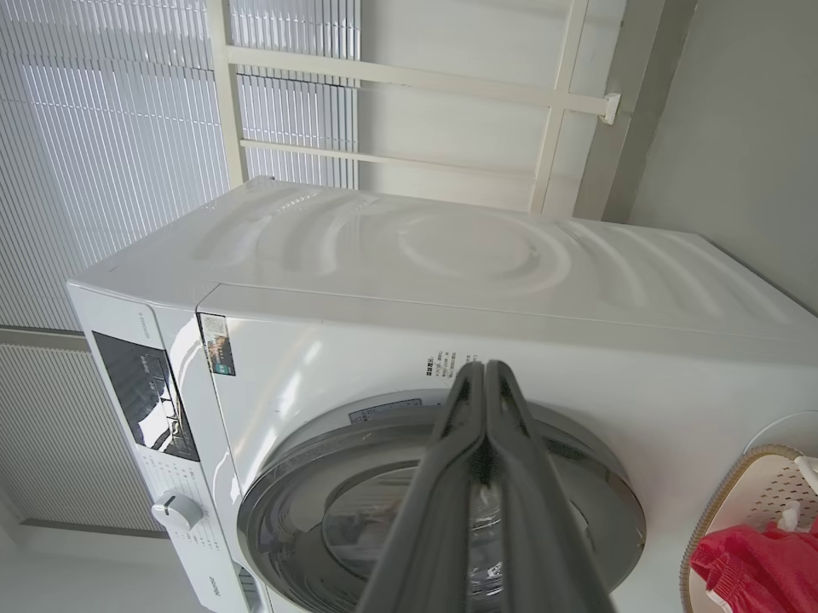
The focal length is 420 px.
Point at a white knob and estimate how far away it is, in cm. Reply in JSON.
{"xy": [175, 512], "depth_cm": 50.1}
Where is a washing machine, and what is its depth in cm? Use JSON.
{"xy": [289, 320], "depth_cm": 38.3}
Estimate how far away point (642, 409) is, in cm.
42.5
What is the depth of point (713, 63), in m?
0.814
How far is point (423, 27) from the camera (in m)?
1.022
